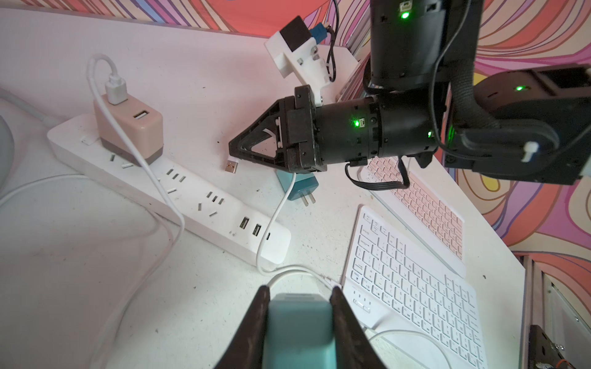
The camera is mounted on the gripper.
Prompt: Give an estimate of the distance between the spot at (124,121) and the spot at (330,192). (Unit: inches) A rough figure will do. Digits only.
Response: 10

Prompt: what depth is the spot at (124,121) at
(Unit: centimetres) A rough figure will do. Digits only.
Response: 15

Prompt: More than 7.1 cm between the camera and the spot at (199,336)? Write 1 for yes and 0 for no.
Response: 1

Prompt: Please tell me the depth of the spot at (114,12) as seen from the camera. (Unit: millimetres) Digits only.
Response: 308

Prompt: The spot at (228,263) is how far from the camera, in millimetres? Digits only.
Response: 205

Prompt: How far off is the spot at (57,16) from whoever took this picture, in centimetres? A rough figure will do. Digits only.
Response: 25

